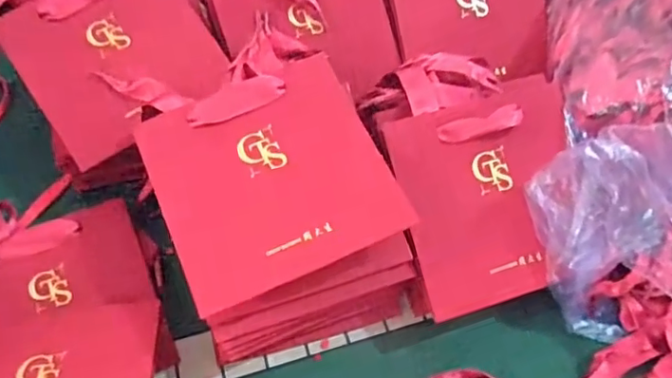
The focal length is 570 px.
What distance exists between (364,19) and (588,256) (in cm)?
26.2

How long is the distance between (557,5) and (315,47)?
0.216 m

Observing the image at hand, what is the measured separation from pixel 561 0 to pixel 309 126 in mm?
275

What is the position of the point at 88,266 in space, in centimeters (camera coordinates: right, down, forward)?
(-18.8, 5.9, 42.8)

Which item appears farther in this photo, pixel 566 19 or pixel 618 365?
pixel 566 19

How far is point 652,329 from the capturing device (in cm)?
41.1

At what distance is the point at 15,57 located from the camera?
420 mm

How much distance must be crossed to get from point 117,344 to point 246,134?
15.7 centimetres

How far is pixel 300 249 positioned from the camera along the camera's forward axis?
1.117 ft

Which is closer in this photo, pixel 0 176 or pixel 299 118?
pixel 299 118

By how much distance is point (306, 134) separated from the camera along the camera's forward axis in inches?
14.65

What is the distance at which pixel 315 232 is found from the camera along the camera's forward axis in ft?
1.129

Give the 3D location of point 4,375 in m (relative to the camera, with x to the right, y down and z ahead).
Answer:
(-0.203, 0.114, 0.347)

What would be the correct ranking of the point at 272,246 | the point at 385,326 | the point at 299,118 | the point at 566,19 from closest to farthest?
the point at 272,246 → the point at 299,118 → the point at 385,326 → the point at 566,19

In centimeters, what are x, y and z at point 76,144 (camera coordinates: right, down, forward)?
(-19.1, -3.3, 41.4)

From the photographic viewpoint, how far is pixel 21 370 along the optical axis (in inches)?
13.66

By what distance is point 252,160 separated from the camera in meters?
0.366

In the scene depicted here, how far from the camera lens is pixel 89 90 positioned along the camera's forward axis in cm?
42.9

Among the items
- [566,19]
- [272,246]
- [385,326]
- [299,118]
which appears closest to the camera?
[272,246]

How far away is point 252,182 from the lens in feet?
1.182

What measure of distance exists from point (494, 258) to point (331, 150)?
0.141 meters

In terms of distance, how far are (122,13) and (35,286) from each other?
22.0cm
